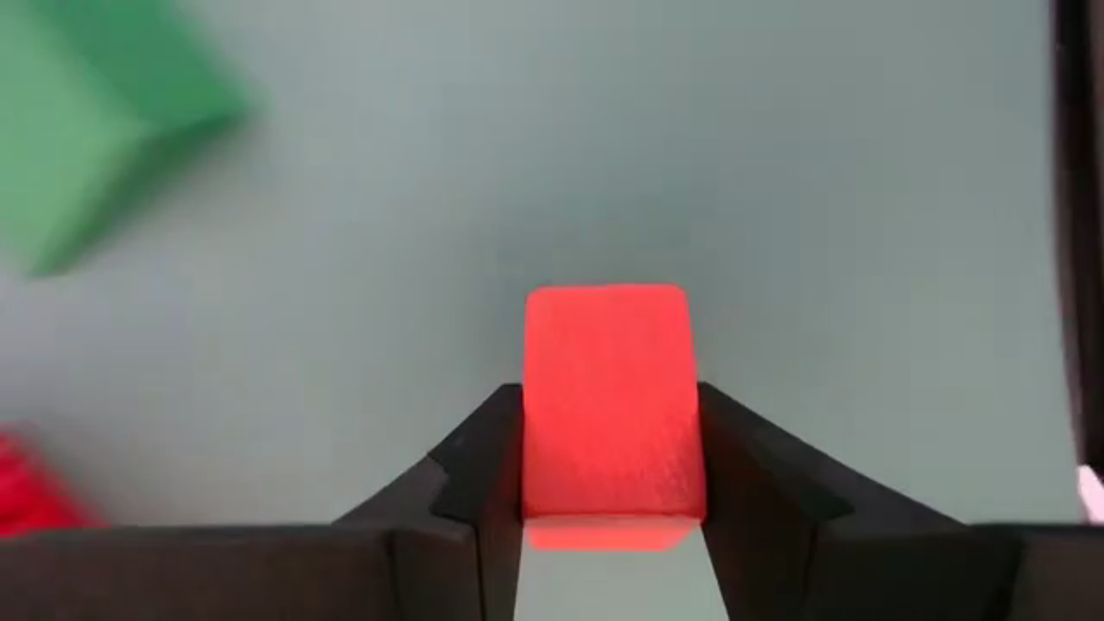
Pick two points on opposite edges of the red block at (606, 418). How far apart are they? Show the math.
Physical size ≈ 2.9 cm
Edges: (525, 418), (697, 418)
Size in the image = 697 - 525 = 172 px
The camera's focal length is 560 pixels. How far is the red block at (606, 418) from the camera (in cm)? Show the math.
Distance = focal length × physical size / size in the image = 560 × 2.9 / 172 = 9.4 cm
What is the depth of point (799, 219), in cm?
11.7
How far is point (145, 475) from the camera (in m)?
0.136
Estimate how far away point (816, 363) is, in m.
0.127
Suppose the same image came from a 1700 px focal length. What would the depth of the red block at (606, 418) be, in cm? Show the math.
Distance = focal length × physical size / size in the image = 1700 × 2.9 / 172 = 28.7 cm
